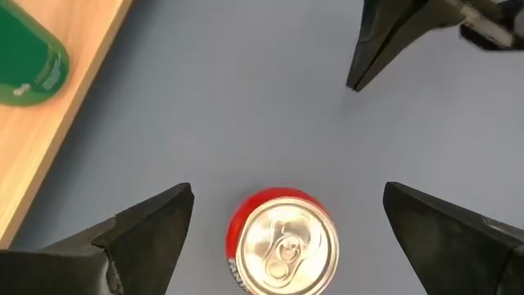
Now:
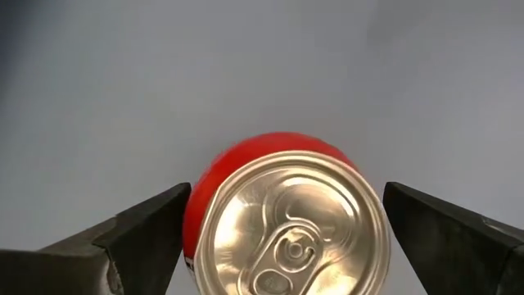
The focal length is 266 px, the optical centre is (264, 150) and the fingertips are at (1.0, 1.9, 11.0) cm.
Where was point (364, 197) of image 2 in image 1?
[326, 225]
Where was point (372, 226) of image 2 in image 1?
[329, 241]
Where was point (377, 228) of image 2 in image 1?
[332, 242]
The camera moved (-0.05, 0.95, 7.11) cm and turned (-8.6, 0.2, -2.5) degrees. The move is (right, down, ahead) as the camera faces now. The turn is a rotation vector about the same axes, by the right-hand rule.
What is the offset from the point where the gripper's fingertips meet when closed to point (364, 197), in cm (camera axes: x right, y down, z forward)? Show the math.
In image 1: (326, 225)
Lens distortion: small
Corrected for the turn = (326, 225) rotated by (8.6, -0.2, 2.5) degrees = (321, 186)
Parallax in x = 321 - 364 = -43 px
Pixels from centre = 321 - 264 = 57 px
Depth = (focal length * move right - pixels from centre * move ahead) / parallax = (266 * (-0.05) - 57 * 7.11) / (-43) = (-13.3 - 405.27) / (-43) = -418.57 / (-43) = 9.7 cm
Right of the camera = (x - centre x) * depth / focal length = (364 - 264) * 9.7 / 266 = 3.6 cm
Down from the camera = (y - centre y) * depth / focal length = (197 - 150) * 9.7 / 266 = 1.7 cm
Offset = (right, down, depth) - fingertips = (3.6, 1.7, 9.7) - (1.0, 1.9, 11.0) = (2.6, -0.2, -1.3) cm
If I closed now, would that point be between the fingertips? maybe
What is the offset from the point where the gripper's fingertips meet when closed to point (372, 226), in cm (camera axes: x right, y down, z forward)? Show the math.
In image 1: (329, 241)
Lens distortion: small
Corrected for the turn = (329, 241) rotated by (8.6, -0.2, 2.5) degrees = (322, 201)
Parallax in x = 322 - 372 = -50 px
Pixels from centre = 322 - 264 = 58 px
Depth = (focal length * move right - pixels from centre * move ahead) / parallax = (266 * (-0.05) - 58 * 7.11) / (-50) = (-13.3 - 412.38) / (-50) = -425.68 / (-50) = 8.5 cm
Right of the camera = (x - centre x) * depth / focal length = (372 - 264) * 8.5 / 266 = 3.5 cm
Down from the camera = (y - centre y) * depth / focal length = (226 - 150) * 8.5 / 266 = 2.4 cm
Offset = (right, down, depth) - fingertips = (3.5, 2.4, 8.5) - (1.0, 1.9, 11.0) = (2.5, 0.5, -2.5) cm
If I closed now, would that point be between the fingertips? maybe
